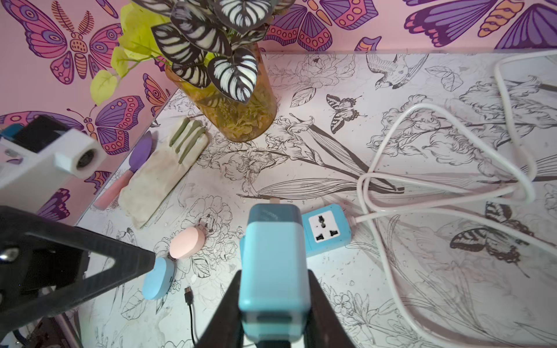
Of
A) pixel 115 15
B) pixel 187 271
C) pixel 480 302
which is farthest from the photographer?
pixel 115 15

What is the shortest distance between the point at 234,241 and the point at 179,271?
0.366ft

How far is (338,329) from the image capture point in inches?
2.47

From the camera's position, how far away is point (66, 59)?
0.47 metres

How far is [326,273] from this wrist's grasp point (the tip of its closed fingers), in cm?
20.4

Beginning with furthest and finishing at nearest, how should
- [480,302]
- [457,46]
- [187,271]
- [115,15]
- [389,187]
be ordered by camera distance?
1. [115,15]
2. [457,46]
3. [187,271]
4. [389,187]
5. [480,302]

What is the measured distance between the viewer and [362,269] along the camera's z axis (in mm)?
257

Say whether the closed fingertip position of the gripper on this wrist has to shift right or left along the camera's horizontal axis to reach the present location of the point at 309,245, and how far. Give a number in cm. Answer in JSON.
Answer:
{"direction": "right", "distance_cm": 4.8}

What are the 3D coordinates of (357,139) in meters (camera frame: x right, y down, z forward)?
(0.148, -0.051, 0.344)

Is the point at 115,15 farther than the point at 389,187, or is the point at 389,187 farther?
the point at 115,15

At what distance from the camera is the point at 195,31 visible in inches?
7.03

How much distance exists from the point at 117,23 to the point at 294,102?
0.54 meters

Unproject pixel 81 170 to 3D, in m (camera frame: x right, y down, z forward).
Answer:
(-0.172, 0.000, 0.176)

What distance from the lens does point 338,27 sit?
0.45m

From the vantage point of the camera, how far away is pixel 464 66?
1.117 feet

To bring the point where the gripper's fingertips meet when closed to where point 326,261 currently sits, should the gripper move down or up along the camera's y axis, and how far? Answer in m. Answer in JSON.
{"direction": "down", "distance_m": 0.069}

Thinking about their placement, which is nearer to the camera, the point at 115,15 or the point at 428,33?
the point at 428,33

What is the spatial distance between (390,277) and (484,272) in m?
0.10

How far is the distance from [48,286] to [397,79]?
21.15 inches

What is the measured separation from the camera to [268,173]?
0.37 meters

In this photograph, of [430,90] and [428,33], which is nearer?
[430,90]

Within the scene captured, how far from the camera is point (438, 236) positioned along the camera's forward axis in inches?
9.76

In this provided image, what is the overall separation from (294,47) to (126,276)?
0.57 metres

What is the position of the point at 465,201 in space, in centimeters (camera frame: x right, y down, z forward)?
(23.8, 3.6, 24.2)

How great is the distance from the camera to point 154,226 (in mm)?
405

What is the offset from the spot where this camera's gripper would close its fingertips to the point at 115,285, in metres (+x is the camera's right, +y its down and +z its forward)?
(-0.111, 0.025, 0.042)

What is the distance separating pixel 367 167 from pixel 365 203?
62mm
